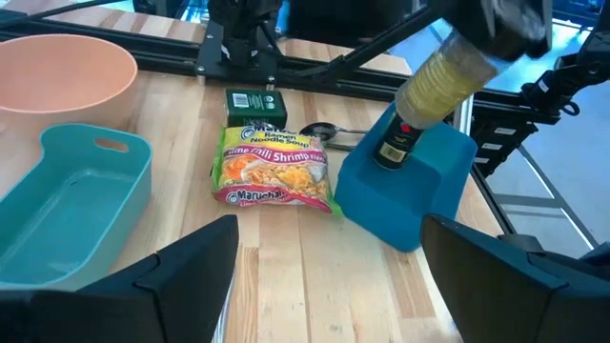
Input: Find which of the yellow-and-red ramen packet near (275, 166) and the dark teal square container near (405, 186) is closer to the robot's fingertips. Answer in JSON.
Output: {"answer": "yellow-and-red ramen packet"}
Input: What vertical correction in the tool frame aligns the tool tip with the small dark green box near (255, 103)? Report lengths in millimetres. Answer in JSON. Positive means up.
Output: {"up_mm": 2}
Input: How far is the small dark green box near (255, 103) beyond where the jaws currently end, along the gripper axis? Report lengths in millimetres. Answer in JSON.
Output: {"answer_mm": 338}
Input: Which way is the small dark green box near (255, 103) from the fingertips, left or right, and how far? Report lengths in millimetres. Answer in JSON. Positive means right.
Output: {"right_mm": -82}
